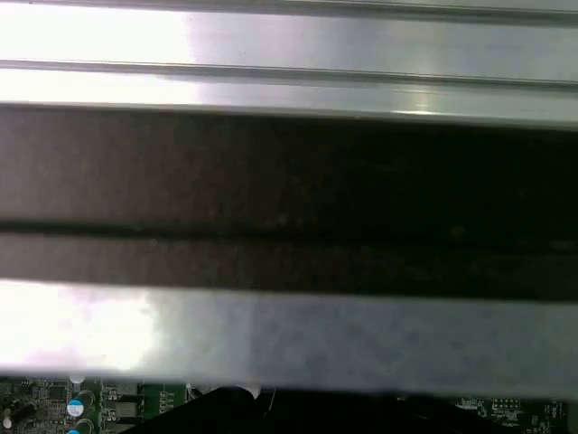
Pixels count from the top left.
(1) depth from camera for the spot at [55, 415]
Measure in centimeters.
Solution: 17.1 centimeters, roughly.
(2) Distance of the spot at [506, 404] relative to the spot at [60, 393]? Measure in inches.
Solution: approx 8.5 inches
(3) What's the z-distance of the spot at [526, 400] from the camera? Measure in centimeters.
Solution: 17.2 centimeters, roughly.
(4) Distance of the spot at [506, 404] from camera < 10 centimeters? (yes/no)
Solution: No
